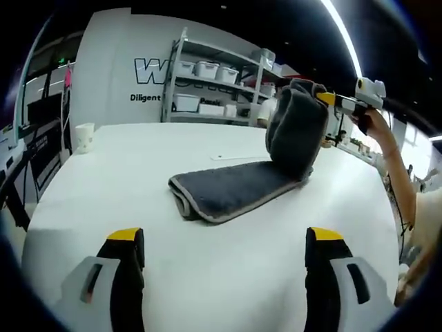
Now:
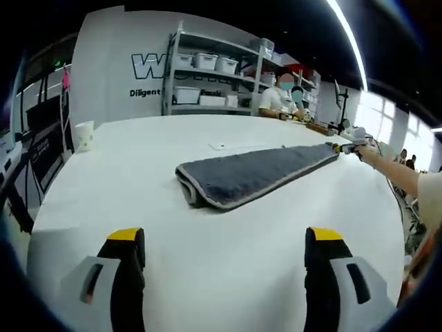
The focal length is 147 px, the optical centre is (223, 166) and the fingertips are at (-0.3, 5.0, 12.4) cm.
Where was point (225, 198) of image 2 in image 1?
[217, 212]
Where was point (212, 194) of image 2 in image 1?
[204, 208]
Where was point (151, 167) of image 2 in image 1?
[147, 175]
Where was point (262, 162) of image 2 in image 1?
[255, 175]
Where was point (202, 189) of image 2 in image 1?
[195, 202]
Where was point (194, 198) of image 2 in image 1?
[187, 210]
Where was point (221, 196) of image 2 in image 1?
[213, 209]
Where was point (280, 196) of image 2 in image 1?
[272, 209]
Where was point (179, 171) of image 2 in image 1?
[172, 183]
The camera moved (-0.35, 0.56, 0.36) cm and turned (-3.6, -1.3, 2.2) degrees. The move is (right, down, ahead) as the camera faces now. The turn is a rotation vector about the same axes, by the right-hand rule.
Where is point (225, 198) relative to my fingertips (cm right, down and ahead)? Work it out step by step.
Same point in image 1: (217, 212)
Lens distortion: small
Corrected for the turn = (217, 212) rotated by (3.6, 1.3, -2.2) degrees = (222, 202)
Parallax in y = 202 - 198 = 4 px, too small to triangulate
Estimated depth ≈ 19.7 cm
Right of the camera ≈ 0.3 cm
Down from the camera ≈ 4.5 cm
Offset = (right, down, depth) - fingertips = (0.3, 4.5, 19.7) - (-0.3, 5.0, 12.4) = (0.6, -0.5, 7.3) cm
Between the fingers? no
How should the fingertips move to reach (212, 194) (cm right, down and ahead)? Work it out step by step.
Same point in image 1: (204, 208)
Lens distortion: small
Corrected for the turn = (204, 208) rotated by (3.6, 1.3, -2.2) degrees = (209, 199)
Parallax in y = 199 - 194 = 5 px, too small to triangulate
Estimated depth ≈ 19.5 cm
Right of the camera ≈ -1.6 cm
Down from the camera ≈ 3.9 cm
Offset = (right, down, depth) - fingertips = (-1.6, 3.9, 19.5) - (-0.3, 5.0, 12.4) = (-1.3, -1.1, 7.1) cm
Between the fingers? no
